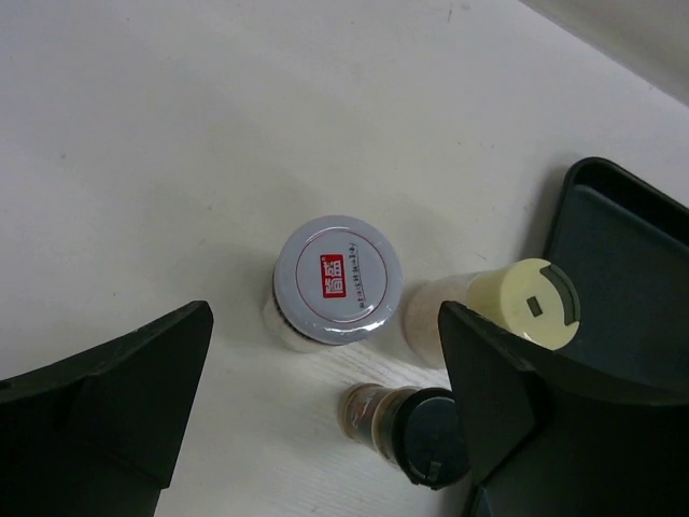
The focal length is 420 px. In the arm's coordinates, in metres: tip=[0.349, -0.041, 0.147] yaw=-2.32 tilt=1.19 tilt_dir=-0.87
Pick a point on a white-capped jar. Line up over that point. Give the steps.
White-capped jar: pixel (336, 293)
Spot straight below the gripper: (298, 328)
Offset right in the image: about 0.016 m
Offset up in the image: about 0.016 m
Image right, in the arm's axes = (cos(yaw), sin(yaw)) = (cos(-2.32), sin(-2.32)) = (-0.681, -0.732)
Image up, in the arm's axes = (-sin(yaw), cos(yaw)) = (0.732, -0.681)
Move = offset right * image right + offset up * image up = 0.016 * (-0.681, -0.732) + 0.016 * (0.732, -0.681) = (0.001, -0.023) m
Target = tip + move = (0.349, -0.041) + (0.001, -0.023) = (0.350, -0.064) m
Length of the move = sqrt(0.001^2 + (-0.023)^2) = 0.023 m
Lined up to begin with (within 0.02 m)? 0.023 >= 0.02, so no
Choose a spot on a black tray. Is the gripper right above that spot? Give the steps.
Black tray: pixel (618, 237)
Spot straight below the gripper: (298, 328)
Offset right in the image: about 0.298 m
Offset up in the image: about 0.100 m
Image right, in the arm's axes = (cos(yaw), sin(yaw)) = (cos(-2.32), sin(-2.32)) = (-0.681, -0.732)
Image up, in the arm's axes = (-sin(yaw), cos(yaw)) = (0.732, -0.681)
Move = offset right * image right + offset up * image up = 0.298 * (-0.681, -0.732) + 0.100 * (0.732, -0.681) = (-0.130, -0.286) m
Target = tip + move = (0.349, -0.041) + (-0.130, -0.286) = (0.219, -0.327) m
Length of the move = sqrt((-0.130)^2 + (-0.286)^2) = 0.314 m
Lined up (within 0.02 m)? 0.314 >= 0.02, so no
